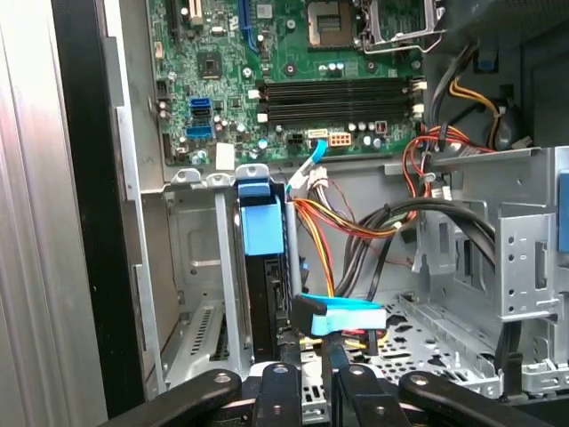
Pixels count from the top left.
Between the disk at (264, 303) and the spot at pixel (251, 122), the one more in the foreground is the disk at (264, 303).
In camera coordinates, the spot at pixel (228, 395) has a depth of 10 cm.
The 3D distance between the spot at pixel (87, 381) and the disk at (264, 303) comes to 26 cm.
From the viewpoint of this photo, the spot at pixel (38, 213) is 33 cm away.
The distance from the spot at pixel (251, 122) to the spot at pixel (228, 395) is 26 cm.
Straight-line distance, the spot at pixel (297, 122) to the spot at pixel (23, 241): 28 cm.
